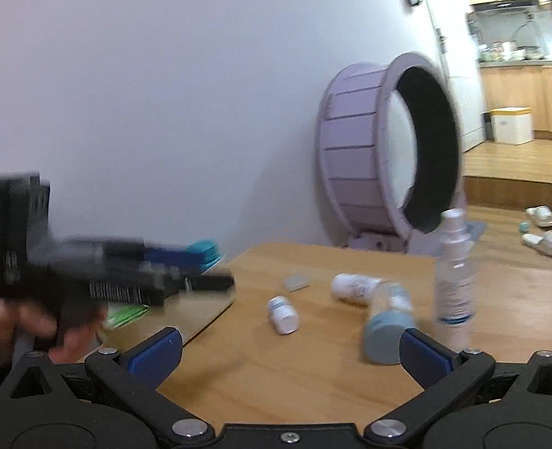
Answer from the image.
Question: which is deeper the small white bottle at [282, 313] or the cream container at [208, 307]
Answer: The cream container.

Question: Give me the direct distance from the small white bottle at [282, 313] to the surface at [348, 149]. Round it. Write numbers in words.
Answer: Ninety centimetres.

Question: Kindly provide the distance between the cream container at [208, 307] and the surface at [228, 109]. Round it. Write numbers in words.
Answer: Eighty-seven centimetres.

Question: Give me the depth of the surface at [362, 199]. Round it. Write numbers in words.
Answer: One hundred twenty centimetres.

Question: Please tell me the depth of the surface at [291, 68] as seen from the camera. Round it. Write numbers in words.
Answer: One hundred twenty-eight centimetres.

